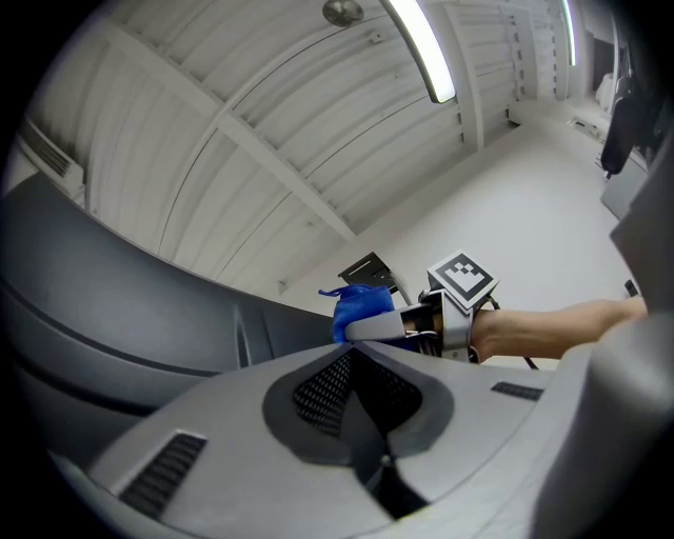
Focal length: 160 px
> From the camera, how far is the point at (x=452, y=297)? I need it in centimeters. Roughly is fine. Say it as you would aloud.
Fourteen centimetres
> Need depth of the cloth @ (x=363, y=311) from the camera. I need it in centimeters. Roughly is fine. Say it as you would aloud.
Nineteen centimetres
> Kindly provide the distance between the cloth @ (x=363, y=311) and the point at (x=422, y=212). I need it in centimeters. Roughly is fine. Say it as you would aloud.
One hundred thirty-seven centimetres
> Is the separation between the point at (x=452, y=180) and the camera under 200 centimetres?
Yes
